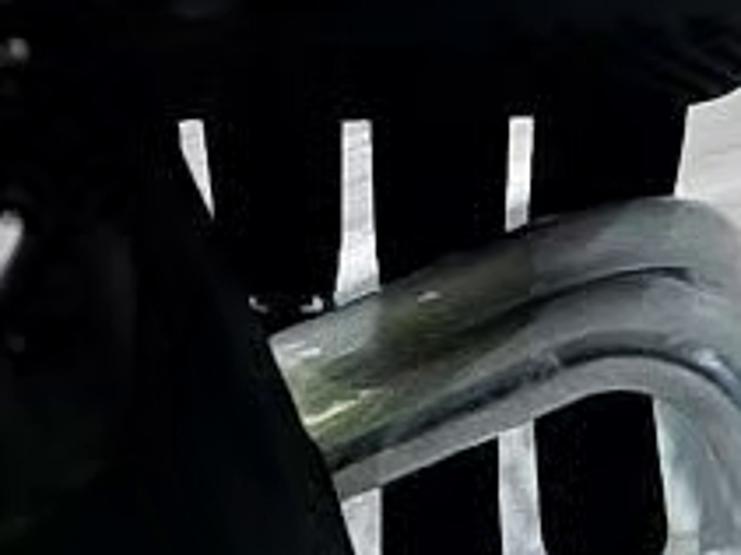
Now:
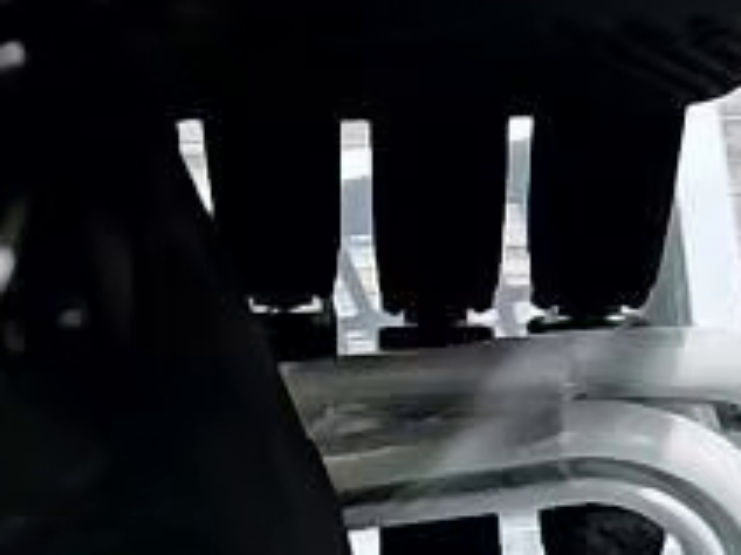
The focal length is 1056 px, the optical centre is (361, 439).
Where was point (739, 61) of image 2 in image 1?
on the gripper
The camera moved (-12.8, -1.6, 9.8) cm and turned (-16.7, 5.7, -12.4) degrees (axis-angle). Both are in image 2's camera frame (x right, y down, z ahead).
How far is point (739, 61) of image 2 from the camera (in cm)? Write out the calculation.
Same point in image 1: it moves with the camera, so can't triangulate
Depth ≈ 7.3 cm
